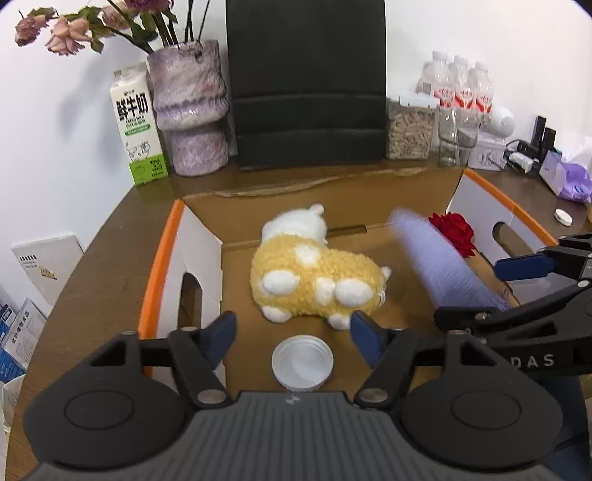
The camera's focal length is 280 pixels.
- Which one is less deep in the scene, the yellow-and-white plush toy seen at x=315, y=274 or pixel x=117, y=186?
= yellow-and-white plush toy seen at x=315, y=274
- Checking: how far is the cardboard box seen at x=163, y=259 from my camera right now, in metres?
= 0.178
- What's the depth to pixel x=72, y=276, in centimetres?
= 27.6
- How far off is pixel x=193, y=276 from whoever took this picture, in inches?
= 8.1
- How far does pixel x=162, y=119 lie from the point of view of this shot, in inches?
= 15.4
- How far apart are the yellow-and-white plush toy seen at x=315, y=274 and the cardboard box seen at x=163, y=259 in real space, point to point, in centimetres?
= 10.7
